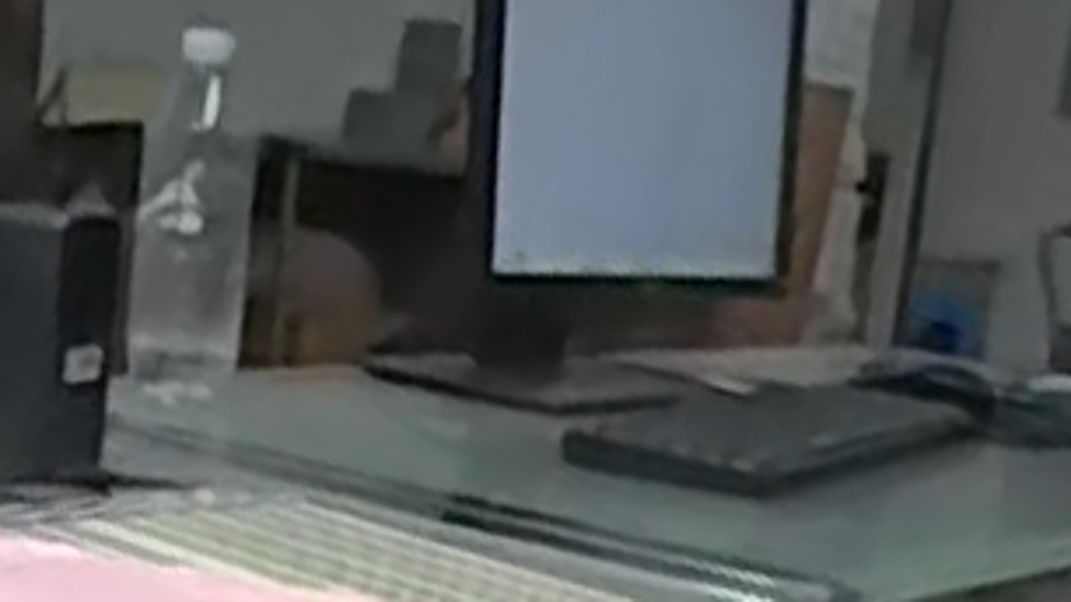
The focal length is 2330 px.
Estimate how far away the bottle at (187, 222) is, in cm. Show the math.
Edges: (204, 22), (180, 378)
True size ≈ 21.7 cm
Size in the image = √((204 - 180)² + (378 - 22)²) = 357 px
Distance from the camera = focal length × true size / size in the image = 2330 × 21.7 / 357 = 141.6 cm
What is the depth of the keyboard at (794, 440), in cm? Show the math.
Edges: (562, 457), (976, 428)
True size ≈ 25.6 cm
Size in the image = √((976 - 562)² + (457 - 428)²) = 415 px
Distance from the camera = focal length × true size / size in the image = 2330 × 25.6 / 415 = 143.7 cm
